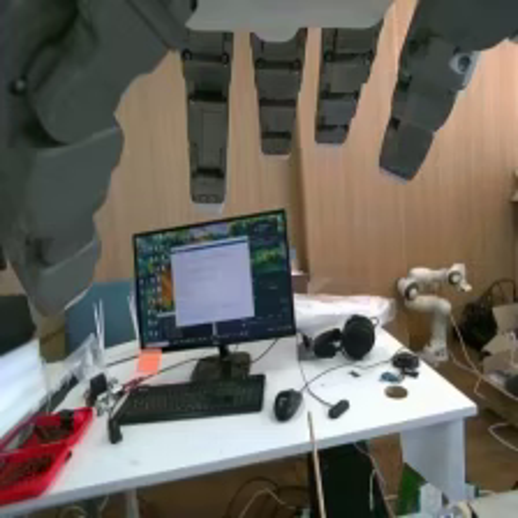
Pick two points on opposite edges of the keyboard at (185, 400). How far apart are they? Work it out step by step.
True size ≈ 42.1 cm
Edges: (122, 407), (262, 393)
Apparent size = √((262 − 122)² + (407 − 393)²) = 141 px
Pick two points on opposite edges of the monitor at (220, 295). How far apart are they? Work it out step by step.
True size ≈ 53.3 cm
Edges: (136, 303), (290, 289)
Apparent size = √((290 − 136)² + (303 − 289)²) = 155 px
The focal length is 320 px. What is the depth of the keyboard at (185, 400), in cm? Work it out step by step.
Distance = focal length × true size ÷ apparent size = 320 × 42.1 ÷ 141 = 95.5 cm
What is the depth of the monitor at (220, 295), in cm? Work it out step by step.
Distance = focal length × true size ÷ apparent size = 320 × 53.3 ÷ 155 = 110.0 cm
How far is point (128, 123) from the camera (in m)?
2.73
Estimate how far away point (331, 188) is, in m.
2.60
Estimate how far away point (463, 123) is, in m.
2.76
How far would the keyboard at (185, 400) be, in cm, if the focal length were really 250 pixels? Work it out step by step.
Distance = focal length × true size ÷ apparent size = 250 × 42.1 ÷ 141 = 74.6 cm
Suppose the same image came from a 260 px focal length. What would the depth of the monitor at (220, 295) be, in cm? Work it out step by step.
Distance = focal length × true size ÷ apparent size = 260 × 53.3 ÷ 155 = 89.4 cm
